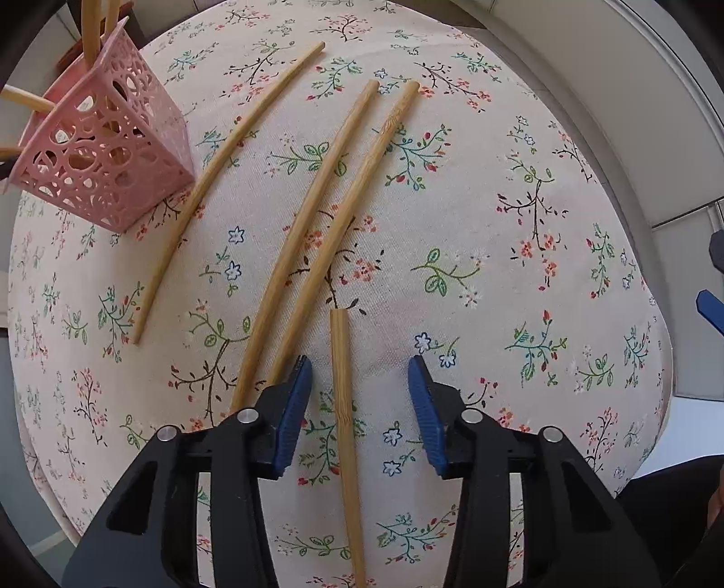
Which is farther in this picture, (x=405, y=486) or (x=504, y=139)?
(x=504, y=139)

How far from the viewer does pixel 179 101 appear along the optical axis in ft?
0.457

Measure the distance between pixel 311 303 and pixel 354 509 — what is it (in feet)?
0.360

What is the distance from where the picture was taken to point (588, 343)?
0.427 ft

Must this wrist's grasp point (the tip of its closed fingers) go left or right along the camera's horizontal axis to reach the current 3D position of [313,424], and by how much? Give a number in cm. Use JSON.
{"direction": "left", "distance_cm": 2.3}

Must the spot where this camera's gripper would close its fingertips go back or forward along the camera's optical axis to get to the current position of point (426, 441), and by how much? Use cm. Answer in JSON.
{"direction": "back", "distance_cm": 4.7}

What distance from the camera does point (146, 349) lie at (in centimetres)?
12.0

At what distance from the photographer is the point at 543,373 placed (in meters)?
0.127

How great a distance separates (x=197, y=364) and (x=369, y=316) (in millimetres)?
91

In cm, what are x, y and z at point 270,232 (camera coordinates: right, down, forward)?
(-4.5, -3.2, 13.0)

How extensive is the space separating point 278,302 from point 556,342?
151mm

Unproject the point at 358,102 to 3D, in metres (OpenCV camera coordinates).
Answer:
(-0.002, -0.115, 0.137)

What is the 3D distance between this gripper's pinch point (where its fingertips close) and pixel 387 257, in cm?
5.5

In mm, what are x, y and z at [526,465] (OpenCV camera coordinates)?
(49, 51, 62)

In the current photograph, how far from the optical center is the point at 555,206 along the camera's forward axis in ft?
0.457

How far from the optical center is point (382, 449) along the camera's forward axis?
12.0 cm

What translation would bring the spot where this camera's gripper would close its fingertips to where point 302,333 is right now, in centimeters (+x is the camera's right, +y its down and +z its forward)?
(-2.7, -1.8, -0.5)

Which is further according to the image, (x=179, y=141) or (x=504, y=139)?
(x=504, y=139)

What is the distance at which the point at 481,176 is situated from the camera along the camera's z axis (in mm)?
139

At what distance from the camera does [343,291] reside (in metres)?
0.128

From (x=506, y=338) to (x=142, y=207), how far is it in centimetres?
22.0

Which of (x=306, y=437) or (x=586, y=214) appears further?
(x=586, y=214)

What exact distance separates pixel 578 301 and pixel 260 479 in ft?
0.676

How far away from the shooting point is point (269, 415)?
0.264ft

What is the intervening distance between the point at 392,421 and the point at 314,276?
77 mm
